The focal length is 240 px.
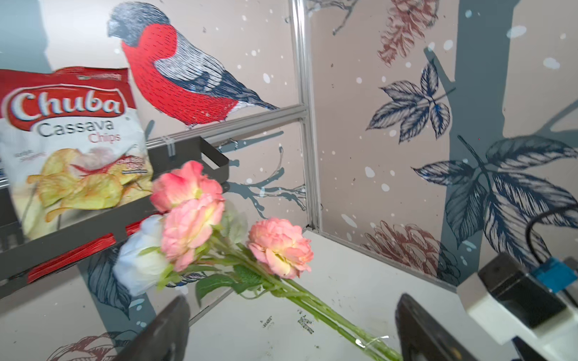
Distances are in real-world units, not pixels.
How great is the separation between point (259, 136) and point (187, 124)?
218mm

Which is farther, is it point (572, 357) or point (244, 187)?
point (244, 187)

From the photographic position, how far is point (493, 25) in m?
0.437

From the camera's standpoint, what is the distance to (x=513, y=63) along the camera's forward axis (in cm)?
43.8

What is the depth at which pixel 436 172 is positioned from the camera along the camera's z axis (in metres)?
0.602

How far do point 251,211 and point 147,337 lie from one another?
0.687m

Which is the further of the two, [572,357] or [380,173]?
[380,173]

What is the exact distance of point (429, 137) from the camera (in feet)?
1.909

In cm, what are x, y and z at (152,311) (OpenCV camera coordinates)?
(-31.8, 28.4, 57.7)

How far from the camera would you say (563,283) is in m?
0.150

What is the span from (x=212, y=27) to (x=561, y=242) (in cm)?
86.9

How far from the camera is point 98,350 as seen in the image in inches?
20.04

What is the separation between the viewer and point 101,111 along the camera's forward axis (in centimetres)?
37.1

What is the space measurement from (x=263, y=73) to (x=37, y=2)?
45.5 centimetres

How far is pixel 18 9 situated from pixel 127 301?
52.1 centimetres

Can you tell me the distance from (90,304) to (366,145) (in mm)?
734

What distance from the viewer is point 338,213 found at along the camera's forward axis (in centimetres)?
88.6

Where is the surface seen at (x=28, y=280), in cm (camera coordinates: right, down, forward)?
(-31.6, 11.2, 29.9)

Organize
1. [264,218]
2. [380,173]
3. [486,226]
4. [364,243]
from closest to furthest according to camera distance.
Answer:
[486,226] → [380,173] → [264,218] → [364,243]

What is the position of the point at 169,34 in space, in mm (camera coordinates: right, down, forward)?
(-255, -291, 500)

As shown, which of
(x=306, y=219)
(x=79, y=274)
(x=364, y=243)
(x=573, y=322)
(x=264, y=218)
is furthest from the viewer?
(x=306, y=219)

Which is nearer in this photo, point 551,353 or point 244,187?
point 551,353

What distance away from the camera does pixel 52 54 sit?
0.383 meters
